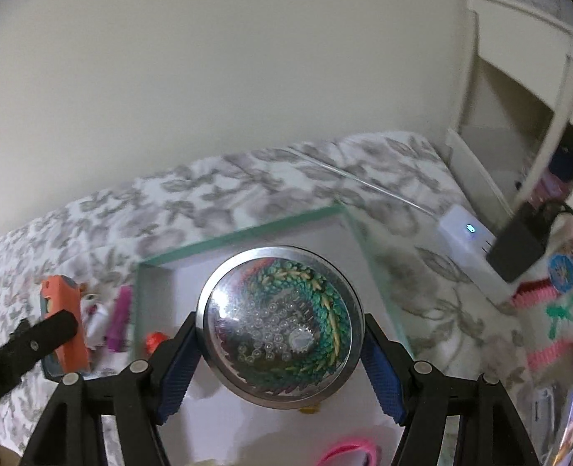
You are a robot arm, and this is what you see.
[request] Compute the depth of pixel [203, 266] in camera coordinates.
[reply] around 26.4 cm
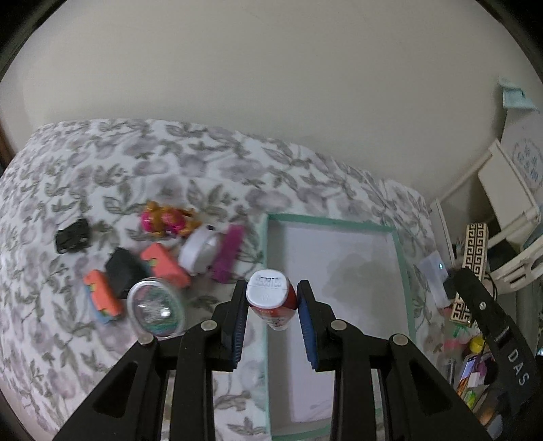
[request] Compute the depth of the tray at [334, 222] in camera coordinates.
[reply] around 29.9 cm
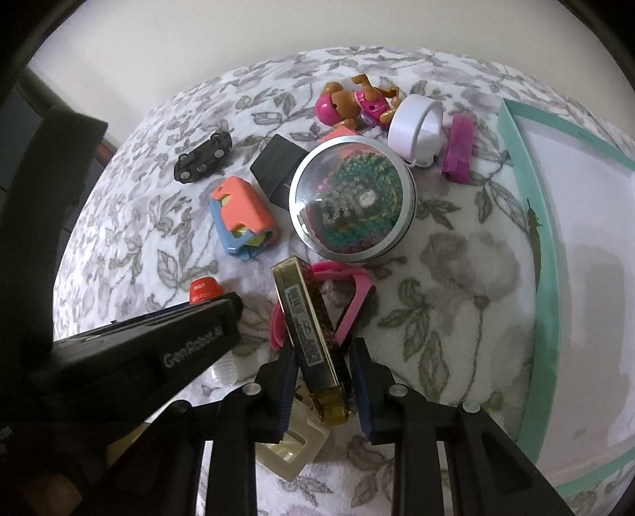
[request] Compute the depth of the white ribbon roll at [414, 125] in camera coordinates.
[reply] around 12.5 cm
